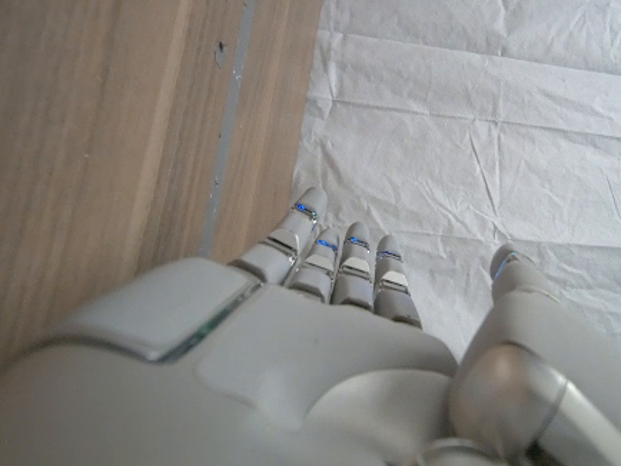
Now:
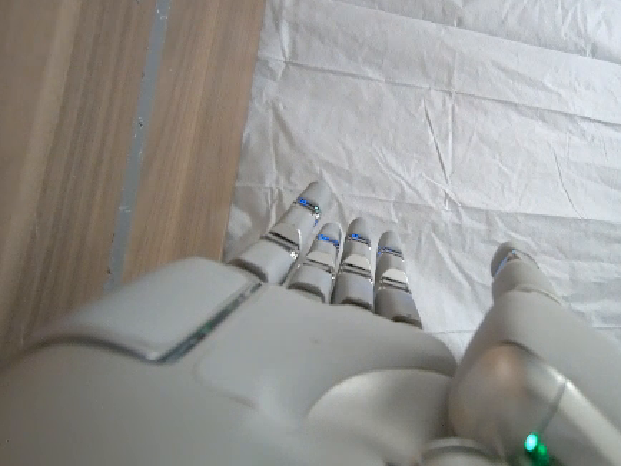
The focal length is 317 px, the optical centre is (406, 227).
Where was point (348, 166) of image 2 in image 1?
[395, 201]
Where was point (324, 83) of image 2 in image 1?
[370, 119]
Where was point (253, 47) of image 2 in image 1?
[304, 89]
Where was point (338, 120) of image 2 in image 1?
[384, 155]
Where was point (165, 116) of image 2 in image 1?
[235, 170]
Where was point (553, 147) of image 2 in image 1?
[606, 174]
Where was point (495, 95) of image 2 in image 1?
[543, 122]
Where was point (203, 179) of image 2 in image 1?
[261, 223]
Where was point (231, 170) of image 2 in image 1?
[282, 209]
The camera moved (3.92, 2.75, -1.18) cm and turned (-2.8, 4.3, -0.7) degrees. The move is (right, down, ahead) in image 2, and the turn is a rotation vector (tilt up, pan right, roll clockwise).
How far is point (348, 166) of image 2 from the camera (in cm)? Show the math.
In image 1: (395, 201)
Lens distortion: small
Without the rotation = (395, 201) rotated by (2.8, -4.3, 0.7) degrees = (371, 185)
Disparity in x = 371 - 348 = 23 px
Pixels from centre = 371 - 406 = -35 px
Depth = (focal length · move right - pixels from centre · move ahead) / disparity = (317 · 3.92 - (-35) · (-1.18)) / 23 = (1242.64 - 41.3) / 23 = 1201.34 / 23 = 52.2 cm
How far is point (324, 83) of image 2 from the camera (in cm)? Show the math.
In image 1: (370, 119)
Lens distortion: small, but non-square pixels can throw off triangulation
Estimated depth ≈ 53.5 cm
